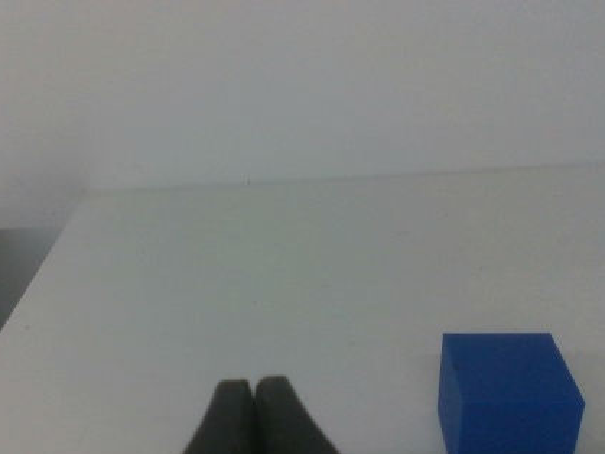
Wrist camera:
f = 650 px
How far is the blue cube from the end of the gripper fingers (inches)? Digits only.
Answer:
7.8
